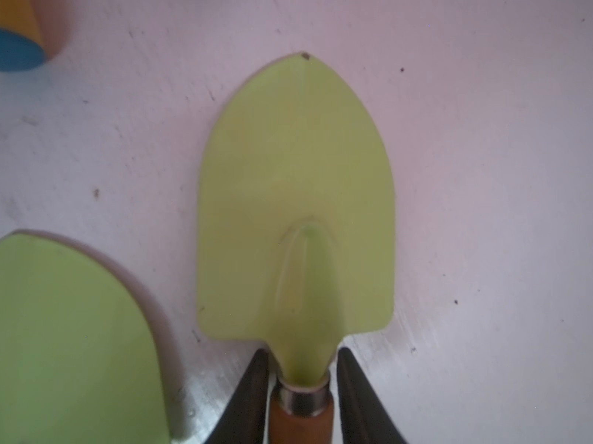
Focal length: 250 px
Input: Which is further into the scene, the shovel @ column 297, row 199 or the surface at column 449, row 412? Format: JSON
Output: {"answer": "surface at column 449, row 412"}
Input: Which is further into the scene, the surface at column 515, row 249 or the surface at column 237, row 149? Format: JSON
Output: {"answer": "surface at column 515, row 249"}
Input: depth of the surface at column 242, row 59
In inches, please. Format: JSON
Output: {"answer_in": 3.5}
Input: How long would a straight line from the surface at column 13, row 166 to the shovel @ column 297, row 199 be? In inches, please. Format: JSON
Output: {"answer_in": 3.6}
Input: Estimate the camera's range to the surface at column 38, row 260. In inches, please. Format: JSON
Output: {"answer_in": 3.3}
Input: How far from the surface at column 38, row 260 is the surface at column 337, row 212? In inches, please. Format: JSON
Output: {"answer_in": 4.0}
